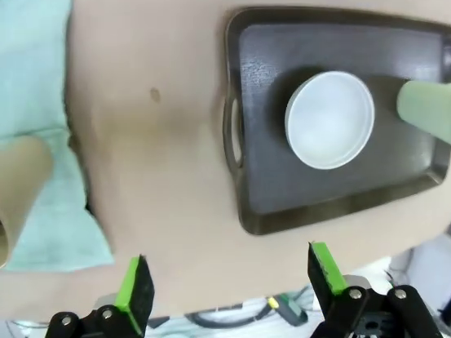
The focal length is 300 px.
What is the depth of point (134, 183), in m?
0.350
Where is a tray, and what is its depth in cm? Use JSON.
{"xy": [276, 46], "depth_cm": 33.8}
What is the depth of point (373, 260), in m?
0.528
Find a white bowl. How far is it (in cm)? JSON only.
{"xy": [330, 109], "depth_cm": 37.0}
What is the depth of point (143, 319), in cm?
11.1
